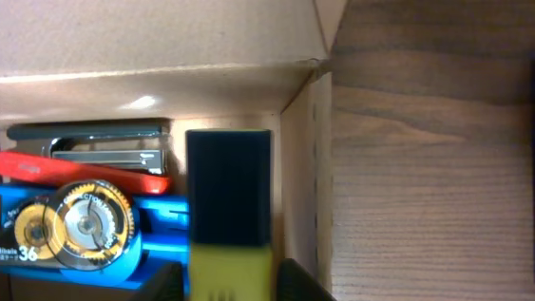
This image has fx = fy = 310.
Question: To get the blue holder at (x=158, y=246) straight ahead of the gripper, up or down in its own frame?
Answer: down

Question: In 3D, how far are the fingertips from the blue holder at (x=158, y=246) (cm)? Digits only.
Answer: 8.1

